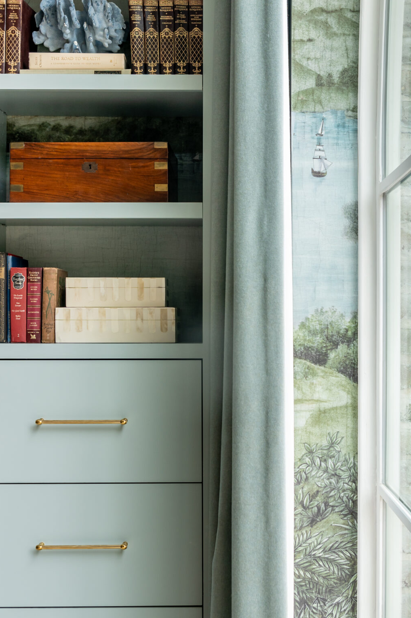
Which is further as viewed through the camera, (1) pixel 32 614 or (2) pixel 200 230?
(2) pixel 200 230

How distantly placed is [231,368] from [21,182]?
738 mm

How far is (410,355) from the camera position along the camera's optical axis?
4.48ft

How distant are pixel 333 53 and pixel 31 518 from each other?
1.38 meters

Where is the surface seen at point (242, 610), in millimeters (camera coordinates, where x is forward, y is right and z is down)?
(1330, 73, 592)

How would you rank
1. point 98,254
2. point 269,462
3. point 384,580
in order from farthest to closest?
1. point 98,254
2. point 384,580
3. point 269,462

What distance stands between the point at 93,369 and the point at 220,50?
81 cm

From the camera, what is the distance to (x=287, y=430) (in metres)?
1.34

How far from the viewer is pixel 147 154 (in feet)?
5.63

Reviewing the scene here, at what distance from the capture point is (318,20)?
1682 mm

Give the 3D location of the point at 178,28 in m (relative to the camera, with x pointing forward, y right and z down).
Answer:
(1.68, -0.07, -0.71)

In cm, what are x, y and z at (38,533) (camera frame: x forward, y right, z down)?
(165, -41, 55)

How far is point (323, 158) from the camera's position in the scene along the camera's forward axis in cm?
169

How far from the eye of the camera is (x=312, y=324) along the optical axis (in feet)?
5.56

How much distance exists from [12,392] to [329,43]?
3.86 ft

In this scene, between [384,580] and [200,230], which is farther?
[200,230]

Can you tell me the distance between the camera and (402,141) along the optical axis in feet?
4.77

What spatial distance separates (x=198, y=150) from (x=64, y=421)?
0.86 metres

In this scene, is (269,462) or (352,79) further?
(352,79)

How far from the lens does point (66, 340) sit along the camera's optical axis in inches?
66.0

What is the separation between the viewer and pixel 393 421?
60.2 inches

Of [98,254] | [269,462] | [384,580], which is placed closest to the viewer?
[269,462]

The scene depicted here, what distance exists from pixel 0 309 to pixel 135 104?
0.66 meters
